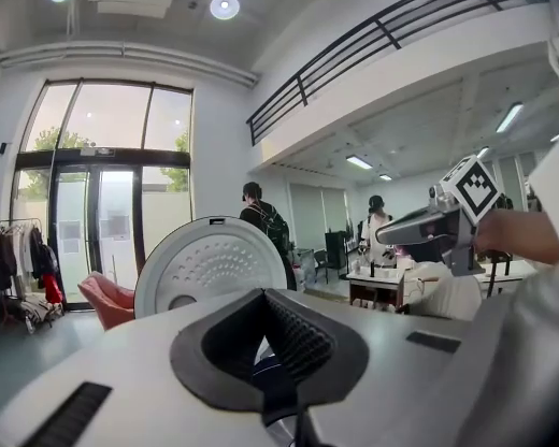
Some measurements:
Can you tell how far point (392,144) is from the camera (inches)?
114.9 in
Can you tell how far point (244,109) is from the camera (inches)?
129.6 in
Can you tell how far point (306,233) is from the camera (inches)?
172.6 in
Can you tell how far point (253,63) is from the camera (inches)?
106.6 in
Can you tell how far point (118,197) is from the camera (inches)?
74.9 in
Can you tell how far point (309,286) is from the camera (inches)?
132.6 in
